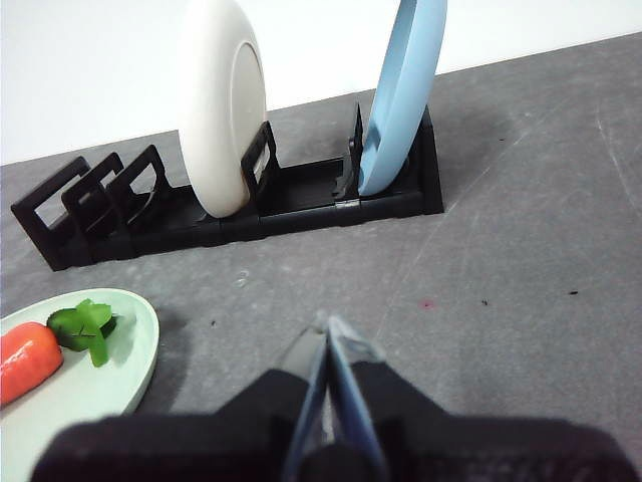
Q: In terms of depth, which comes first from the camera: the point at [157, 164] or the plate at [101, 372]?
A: The plate at [101, 372] sits closer.
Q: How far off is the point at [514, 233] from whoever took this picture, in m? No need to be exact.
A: It's roughly 0.34 metres from the lens.
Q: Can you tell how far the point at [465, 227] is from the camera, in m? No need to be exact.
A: Roughly 0.36 metres.
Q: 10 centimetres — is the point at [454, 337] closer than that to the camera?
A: no
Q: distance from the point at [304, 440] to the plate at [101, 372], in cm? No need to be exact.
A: Close to 28 centimetres.
